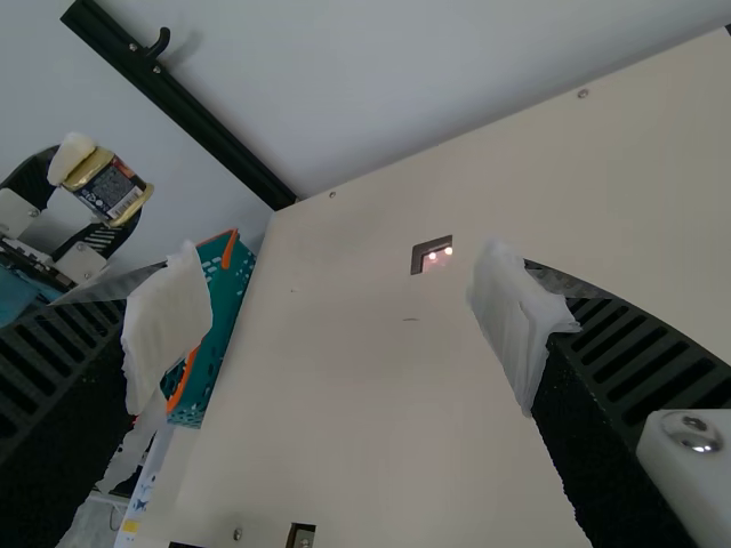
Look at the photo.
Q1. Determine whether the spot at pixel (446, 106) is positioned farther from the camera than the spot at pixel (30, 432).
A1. yep

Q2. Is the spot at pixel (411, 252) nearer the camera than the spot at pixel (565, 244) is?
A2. nope

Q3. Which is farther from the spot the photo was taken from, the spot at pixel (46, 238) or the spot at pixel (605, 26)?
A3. the spot at pixel (46, 238)

